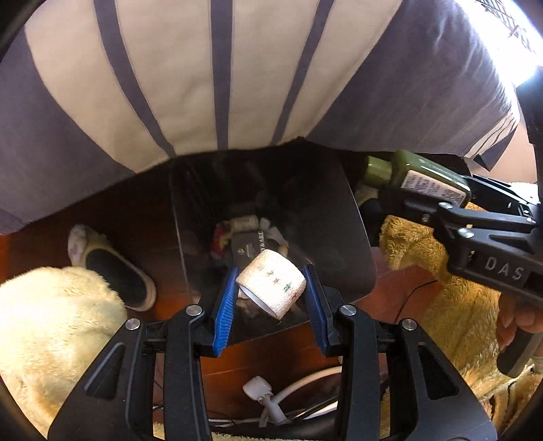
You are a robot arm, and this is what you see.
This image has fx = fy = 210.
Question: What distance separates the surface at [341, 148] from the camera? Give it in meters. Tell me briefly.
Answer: The camera is separated from the surface at [341, 148] by 0.235 meters.

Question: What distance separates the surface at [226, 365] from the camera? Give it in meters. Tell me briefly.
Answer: The camera is separated from the surface at [226, 365] by 0.333 meters.

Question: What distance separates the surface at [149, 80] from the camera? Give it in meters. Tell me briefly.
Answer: The camera is separated from the surface at [149, 80] by 0.079 meters.

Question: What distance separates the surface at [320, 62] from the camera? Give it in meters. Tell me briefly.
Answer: The camera is separated from the surface at [320, 62] by 0.102 meters.

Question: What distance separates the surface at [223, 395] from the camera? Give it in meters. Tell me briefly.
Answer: The camera is separated from the surface at [223, 395] by 0.308 meters.

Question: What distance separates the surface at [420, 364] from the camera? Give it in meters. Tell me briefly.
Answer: The camera is separated from the surface at [420, 364] by 0.041 meters.

